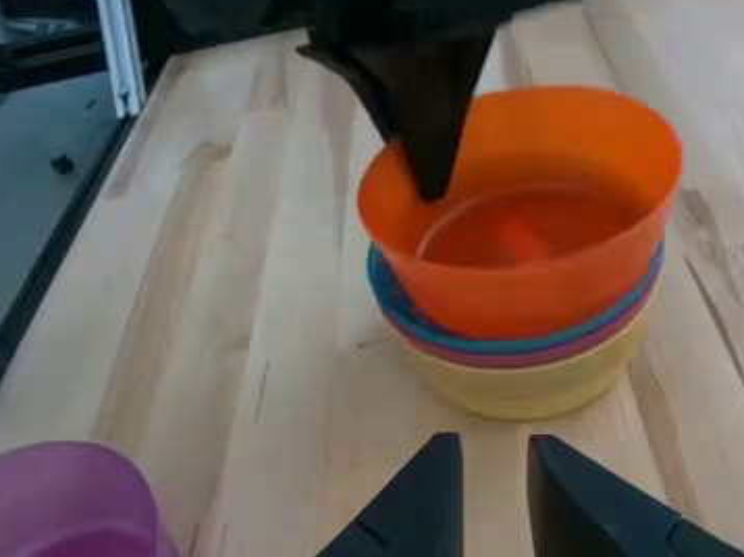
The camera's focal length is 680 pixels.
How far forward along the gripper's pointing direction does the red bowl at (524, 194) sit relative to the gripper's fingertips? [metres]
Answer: Roughly 0.196 metres ahead of the tips.
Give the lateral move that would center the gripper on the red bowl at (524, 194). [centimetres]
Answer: 2.0 centimetres right or so.
